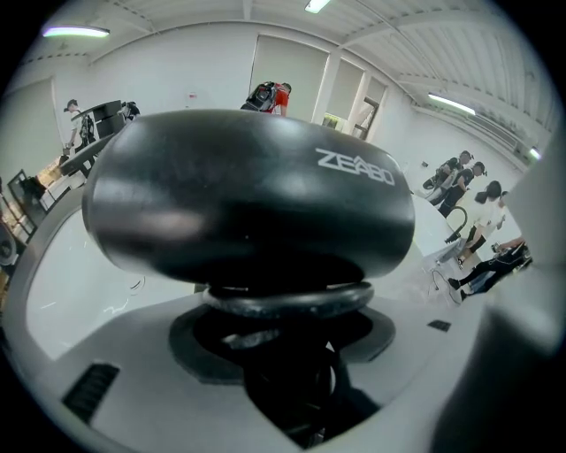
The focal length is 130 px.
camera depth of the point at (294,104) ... 235.4 cm
